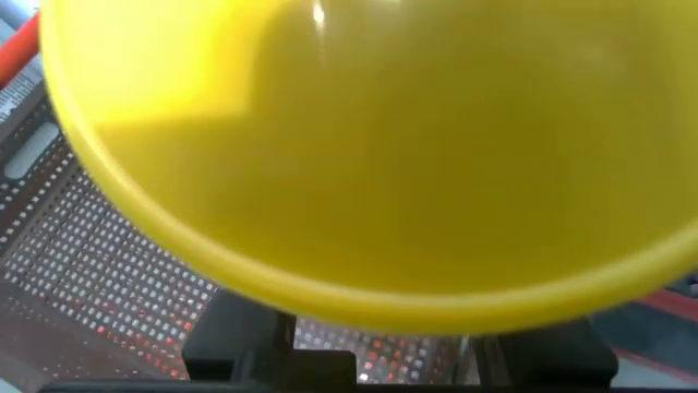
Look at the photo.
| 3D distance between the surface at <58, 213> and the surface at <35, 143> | 8.4 cm |
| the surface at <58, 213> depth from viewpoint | 40.8 cm |
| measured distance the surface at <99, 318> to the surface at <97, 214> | 11.8 cm |
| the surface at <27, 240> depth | 39.9 cm |
